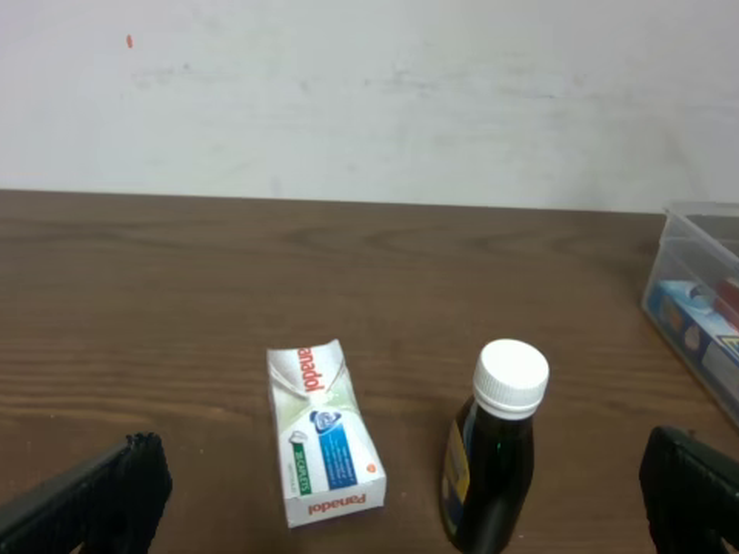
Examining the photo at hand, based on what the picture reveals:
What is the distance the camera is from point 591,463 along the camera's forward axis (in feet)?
0.980

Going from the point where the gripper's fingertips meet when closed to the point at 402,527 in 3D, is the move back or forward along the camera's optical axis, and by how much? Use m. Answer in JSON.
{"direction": "forward", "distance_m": 0.165}

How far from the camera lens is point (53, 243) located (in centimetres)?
50.0

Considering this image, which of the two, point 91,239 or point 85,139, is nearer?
point 91,239

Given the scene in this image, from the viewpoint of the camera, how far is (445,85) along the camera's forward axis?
545 mm

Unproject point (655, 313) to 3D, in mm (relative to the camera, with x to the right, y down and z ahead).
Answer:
(248, 32, 420)

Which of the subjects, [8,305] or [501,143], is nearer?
[8,305]

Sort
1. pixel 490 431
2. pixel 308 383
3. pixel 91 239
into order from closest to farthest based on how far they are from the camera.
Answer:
pixel 490 431 < pixel 308 383 < pixel 91 239

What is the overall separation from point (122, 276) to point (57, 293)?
0.051m

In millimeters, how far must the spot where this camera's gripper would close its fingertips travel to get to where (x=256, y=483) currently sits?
213

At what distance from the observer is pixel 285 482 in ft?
0.811

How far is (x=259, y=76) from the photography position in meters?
0.537

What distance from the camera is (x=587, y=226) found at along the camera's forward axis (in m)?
0.595

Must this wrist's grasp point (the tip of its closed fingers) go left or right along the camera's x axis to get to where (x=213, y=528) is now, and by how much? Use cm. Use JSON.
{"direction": "left", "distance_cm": 8.3}

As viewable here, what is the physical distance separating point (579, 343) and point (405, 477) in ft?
0.654

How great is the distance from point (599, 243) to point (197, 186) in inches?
18.62

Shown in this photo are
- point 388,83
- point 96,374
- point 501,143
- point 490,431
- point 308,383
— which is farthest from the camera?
point 501,143

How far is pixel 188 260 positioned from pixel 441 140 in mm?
308

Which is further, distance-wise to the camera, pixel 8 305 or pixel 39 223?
pixel 39 223

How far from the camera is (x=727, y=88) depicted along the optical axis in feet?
1.815

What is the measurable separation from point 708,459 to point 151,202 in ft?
2.005

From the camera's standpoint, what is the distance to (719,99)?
0.559m

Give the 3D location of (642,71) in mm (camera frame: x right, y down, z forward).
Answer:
(306, -230, 542)

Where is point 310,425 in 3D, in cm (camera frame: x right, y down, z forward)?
(-3.2, 8.2, 27.6)

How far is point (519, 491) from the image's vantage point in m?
0.223

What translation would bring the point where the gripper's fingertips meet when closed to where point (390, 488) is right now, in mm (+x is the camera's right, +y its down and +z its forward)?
(8, 85, 185)
